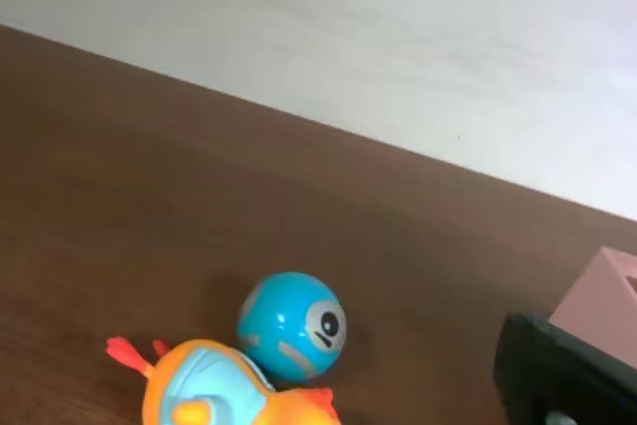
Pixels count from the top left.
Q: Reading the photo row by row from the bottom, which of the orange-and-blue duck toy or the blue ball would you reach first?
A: the orange-and-blue duck toy
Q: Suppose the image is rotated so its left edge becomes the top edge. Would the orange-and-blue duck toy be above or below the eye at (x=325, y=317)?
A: above
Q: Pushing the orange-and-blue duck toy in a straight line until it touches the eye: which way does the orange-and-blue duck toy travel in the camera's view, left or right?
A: right
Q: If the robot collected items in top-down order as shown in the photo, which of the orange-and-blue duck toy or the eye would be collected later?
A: the orange-and-blue duck toy
